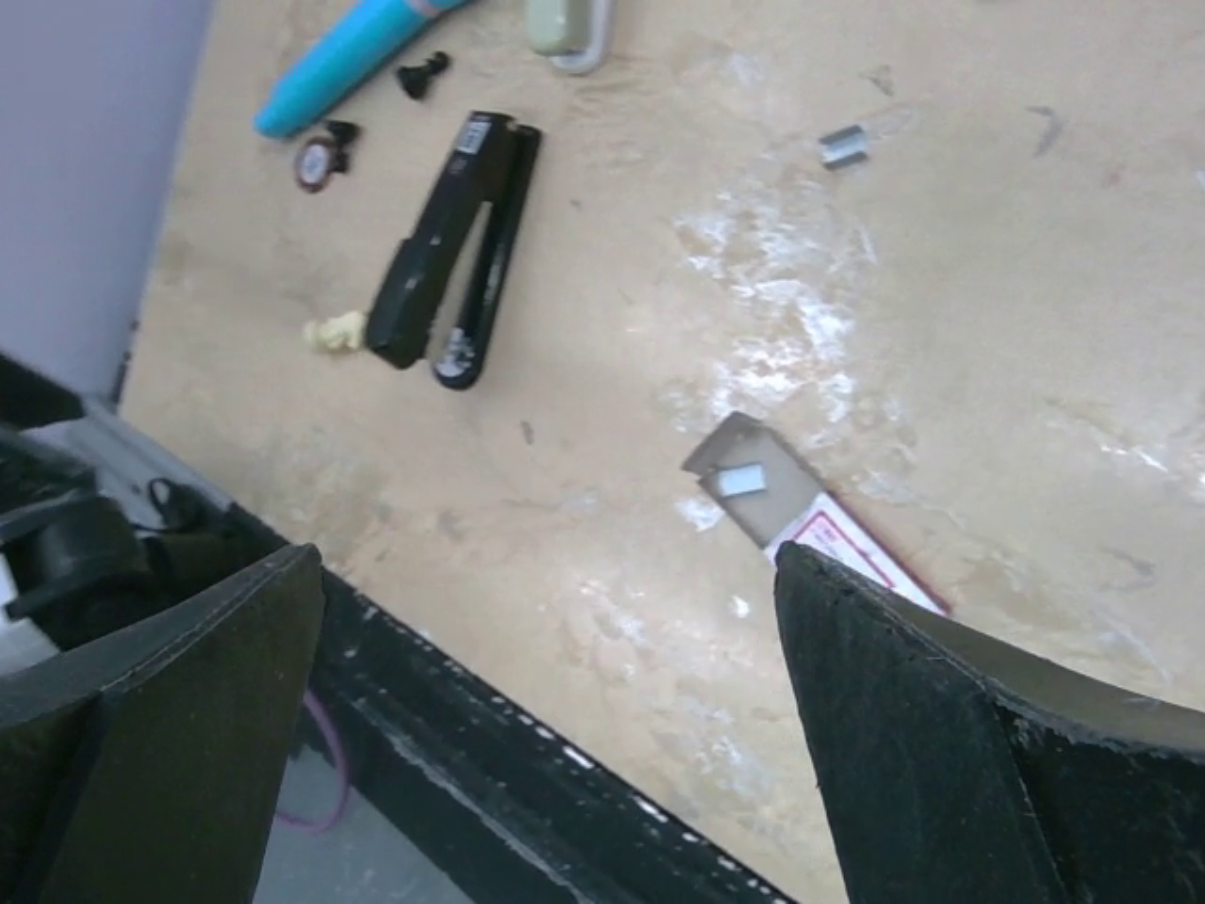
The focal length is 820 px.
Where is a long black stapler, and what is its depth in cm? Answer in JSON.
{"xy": [482, 187], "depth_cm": 43.6}
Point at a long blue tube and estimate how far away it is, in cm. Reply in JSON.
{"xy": [304, 85], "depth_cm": 53.8}
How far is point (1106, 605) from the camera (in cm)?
29.6
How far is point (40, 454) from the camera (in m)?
0.325
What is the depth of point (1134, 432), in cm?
29.3
